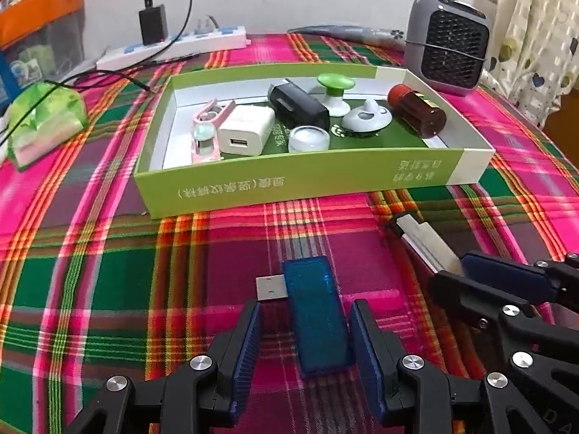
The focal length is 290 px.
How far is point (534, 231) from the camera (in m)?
0.17
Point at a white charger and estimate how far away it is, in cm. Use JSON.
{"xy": [246, 131], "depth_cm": 17.8}
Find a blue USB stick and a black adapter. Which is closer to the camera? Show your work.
Blue USB stick: at (316, 313), depth ≈ 11.7 cm
Black adapter: at (300, 105), depth ≈ 19.7 cm
Comparison: 11.7 < 19.7
Closer to the camera: blue USB stick
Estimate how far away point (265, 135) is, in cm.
19.1
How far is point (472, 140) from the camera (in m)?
0.19
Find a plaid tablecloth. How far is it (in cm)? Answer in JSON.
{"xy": [71, 290], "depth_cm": 12.1}
